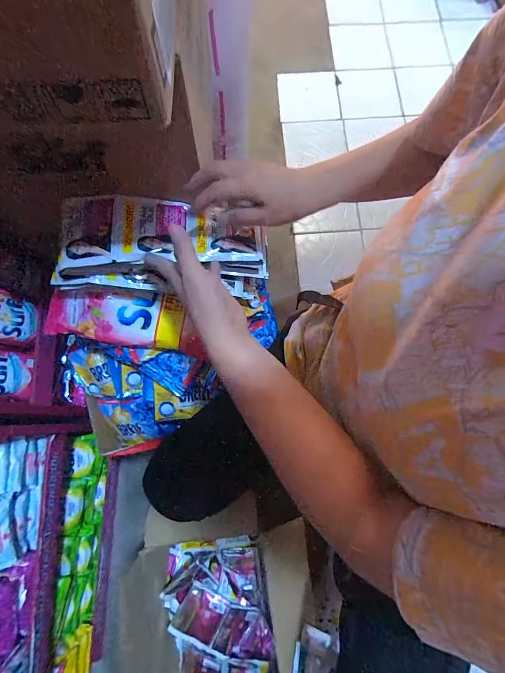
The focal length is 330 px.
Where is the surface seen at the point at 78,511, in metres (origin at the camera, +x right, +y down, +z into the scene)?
(-0.358, 0.360, 0.684)

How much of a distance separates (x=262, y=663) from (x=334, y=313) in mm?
708

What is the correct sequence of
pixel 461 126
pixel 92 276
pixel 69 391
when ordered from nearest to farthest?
pixel 461 126
pixel 92 276
pixel 69 391

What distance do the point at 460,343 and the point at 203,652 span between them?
0.778m

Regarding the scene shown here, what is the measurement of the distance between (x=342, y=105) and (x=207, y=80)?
0.584 m

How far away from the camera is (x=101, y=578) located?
0.745 meters

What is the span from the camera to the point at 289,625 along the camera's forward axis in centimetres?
58.4

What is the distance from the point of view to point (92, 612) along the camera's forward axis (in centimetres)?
72.3

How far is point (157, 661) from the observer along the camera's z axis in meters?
0.753

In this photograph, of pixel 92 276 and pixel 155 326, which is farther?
pixel 155 326

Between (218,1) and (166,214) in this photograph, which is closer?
(166,214)

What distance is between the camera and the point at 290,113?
106.0 cm

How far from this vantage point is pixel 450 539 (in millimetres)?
178

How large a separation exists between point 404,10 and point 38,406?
1.667m

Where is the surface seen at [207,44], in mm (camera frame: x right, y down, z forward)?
(-89, -570, 649)

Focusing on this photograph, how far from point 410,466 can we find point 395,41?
146.3 cm

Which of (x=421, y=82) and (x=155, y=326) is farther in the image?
(x=421, y=82)

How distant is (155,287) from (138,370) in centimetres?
15.8

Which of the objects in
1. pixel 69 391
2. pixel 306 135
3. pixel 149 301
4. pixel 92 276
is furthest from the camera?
pixel 306 135

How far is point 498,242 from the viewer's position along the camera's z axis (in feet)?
0.531

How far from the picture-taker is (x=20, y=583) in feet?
1.672

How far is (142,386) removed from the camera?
0.548m

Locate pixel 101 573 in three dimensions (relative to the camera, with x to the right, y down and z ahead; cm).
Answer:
(-33.9, 53.0, 74.5)
